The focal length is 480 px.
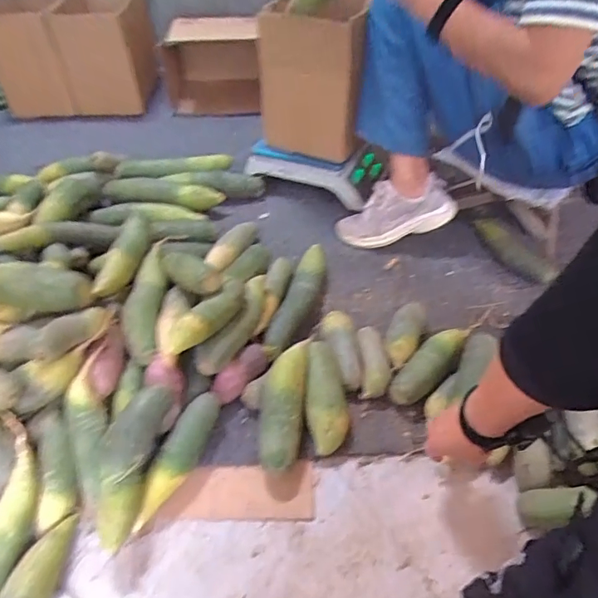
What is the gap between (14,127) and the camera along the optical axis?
174.6cm

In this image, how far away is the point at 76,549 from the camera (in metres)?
0.651

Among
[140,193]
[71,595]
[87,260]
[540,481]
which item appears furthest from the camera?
[140,193]

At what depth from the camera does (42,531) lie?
0.641 meters

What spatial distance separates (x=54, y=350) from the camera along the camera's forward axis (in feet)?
2.278

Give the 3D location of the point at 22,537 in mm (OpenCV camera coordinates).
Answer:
(-361, 311, 621)

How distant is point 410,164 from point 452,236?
189mm

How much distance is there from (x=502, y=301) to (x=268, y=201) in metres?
0.588

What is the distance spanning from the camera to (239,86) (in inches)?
69.15

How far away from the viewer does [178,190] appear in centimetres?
116.0

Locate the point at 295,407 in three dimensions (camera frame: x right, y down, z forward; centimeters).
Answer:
(-0.6, 16.3, 71.7)

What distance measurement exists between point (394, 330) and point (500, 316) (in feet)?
0.747

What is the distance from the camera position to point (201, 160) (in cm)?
122.5

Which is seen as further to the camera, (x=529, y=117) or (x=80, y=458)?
(x=529, y=117)

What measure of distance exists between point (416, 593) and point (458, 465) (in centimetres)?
19.1

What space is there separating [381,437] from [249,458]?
0.681ft

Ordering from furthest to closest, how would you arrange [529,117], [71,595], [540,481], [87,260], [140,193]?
[140,193]
[87,260]
[529,117]
[540,481]
[71,595]

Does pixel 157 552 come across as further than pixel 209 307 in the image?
No

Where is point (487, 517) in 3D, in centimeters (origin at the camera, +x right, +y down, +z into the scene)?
(26.4, 30.5, 66.6)

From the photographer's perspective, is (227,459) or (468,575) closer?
(468,575)

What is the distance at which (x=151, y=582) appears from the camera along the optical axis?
61.4 centimetres

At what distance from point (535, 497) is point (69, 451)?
0.645 meters

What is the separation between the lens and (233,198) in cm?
119.9
